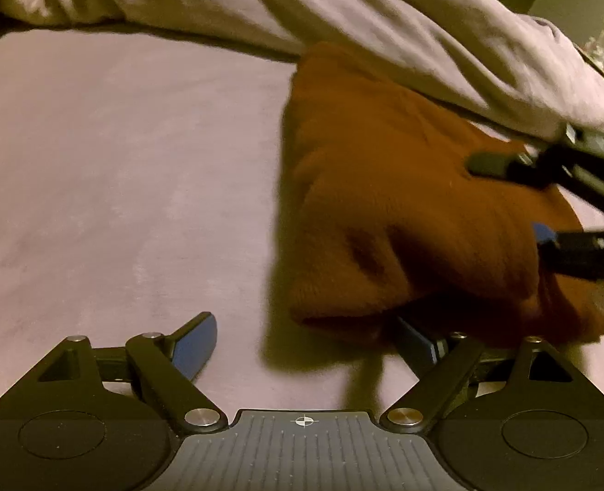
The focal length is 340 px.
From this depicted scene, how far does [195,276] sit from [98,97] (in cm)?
19.0

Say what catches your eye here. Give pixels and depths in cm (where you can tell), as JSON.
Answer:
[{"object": "rust-brown small garment", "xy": [394, 207]}, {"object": "lilac bed sheet", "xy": [95, 187], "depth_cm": 19.2}]

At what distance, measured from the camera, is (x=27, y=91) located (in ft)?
0.71

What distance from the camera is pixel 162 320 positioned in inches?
6.43

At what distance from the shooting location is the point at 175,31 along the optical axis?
1.064 ft

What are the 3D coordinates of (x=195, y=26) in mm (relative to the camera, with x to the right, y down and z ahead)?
(-118, -239, 310)

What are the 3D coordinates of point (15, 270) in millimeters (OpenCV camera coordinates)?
(-164, 16, 146)

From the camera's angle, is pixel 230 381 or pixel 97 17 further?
pixel 97 17

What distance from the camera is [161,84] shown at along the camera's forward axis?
265 mm

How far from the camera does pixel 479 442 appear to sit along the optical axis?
0.05 m

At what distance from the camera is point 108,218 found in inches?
7.25

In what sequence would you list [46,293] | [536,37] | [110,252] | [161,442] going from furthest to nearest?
[536,37]
[110,252]
[46,293]
[161,442]

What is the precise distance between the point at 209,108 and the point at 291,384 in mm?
221

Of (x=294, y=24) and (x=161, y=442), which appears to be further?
(x=294, y=24)

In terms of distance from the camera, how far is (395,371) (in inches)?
6.80

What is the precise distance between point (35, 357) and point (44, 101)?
21.8 cm

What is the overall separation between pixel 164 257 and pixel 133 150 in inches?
3.61

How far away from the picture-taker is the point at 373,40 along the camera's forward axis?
321 mm
